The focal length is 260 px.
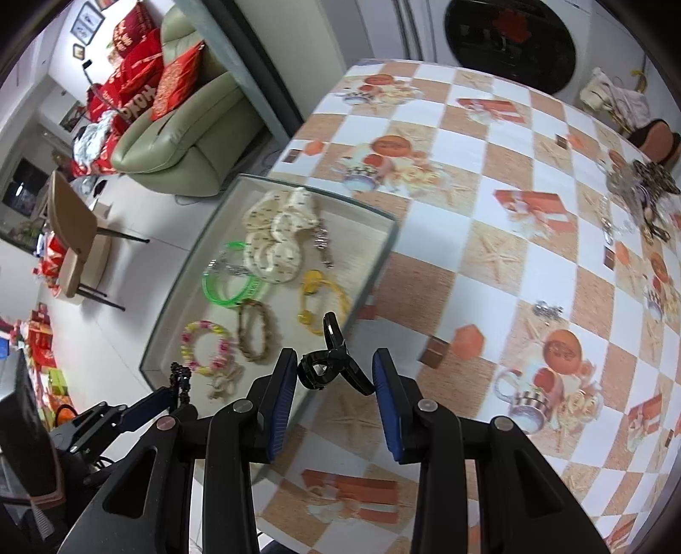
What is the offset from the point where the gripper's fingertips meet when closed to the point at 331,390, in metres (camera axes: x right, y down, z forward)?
(-0.003, 0.054, 0.099)

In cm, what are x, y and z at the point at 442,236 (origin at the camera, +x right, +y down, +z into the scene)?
(10.7, -5.4, 23.8)

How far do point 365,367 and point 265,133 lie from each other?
1410mm

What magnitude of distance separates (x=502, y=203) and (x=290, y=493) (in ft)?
1.226

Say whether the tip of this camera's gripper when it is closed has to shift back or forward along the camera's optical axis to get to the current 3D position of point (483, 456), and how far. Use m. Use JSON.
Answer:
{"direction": "back", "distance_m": 0.069}

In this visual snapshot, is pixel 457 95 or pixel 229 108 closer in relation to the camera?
pixel 457 95

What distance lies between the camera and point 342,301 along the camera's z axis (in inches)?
9.50

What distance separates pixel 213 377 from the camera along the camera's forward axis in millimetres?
255

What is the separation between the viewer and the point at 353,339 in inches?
9.32

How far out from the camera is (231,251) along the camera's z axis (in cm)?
29.4

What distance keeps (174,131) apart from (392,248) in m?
0.848

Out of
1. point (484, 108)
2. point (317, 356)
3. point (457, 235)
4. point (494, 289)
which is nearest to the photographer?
point (317, 356)

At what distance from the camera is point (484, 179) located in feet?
0.787

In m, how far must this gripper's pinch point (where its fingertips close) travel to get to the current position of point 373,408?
0.113

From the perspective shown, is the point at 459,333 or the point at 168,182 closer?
the point at 459,333

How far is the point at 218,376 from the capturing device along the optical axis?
0.255 meters

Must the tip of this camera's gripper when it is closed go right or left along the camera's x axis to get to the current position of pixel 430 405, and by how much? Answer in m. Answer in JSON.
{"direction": "right", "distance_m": 0.030}

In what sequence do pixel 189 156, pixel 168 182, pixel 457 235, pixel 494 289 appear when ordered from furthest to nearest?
pixel 168 182, pixel 189 156, pixel 457 235, pixel 494 289

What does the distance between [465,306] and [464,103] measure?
0.981 ft

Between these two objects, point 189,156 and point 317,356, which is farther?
point 189,156

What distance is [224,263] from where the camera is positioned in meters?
0.297

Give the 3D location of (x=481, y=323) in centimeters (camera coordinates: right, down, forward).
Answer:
(13.1, 2.8, 20.6)

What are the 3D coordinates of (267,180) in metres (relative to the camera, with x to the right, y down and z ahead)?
(-0.077, -0.129, 0.282)

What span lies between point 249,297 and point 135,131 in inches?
59.09

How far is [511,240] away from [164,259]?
1.463m

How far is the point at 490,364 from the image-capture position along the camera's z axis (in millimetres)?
194

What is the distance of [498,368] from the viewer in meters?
0.190
